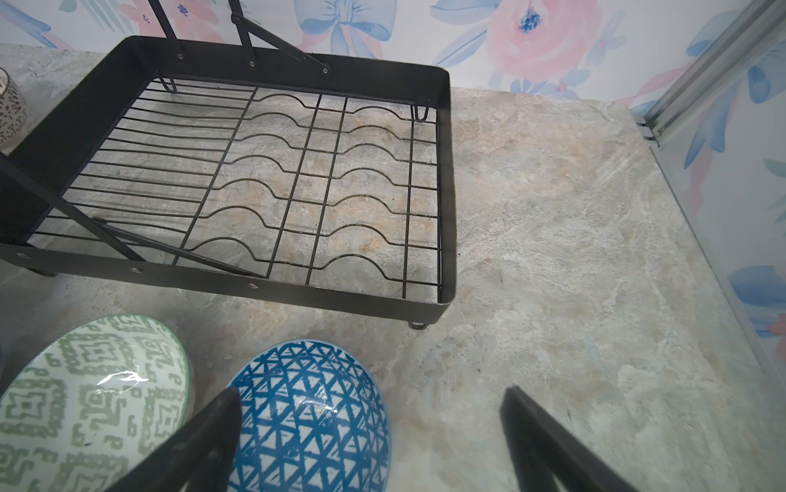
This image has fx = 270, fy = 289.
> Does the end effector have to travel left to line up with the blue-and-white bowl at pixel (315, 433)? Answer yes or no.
yes
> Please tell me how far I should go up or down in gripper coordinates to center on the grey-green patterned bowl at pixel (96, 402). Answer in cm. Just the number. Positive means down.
11.1
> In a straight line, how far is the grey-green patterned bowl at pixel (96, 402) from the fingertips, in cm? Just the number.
25.4
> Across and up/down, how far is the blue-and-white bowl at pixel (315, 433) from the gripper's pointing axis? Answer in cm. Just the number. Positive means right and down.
[-3.1, 7.5]
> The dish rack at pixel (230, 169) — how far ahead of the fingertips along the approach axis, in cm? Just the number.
28.3
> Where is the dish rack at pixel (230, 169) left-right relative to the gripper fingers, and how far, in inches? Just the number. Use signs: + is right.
-6.7
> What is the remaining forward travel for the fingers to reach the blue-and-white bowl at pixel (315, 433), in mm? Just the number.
36
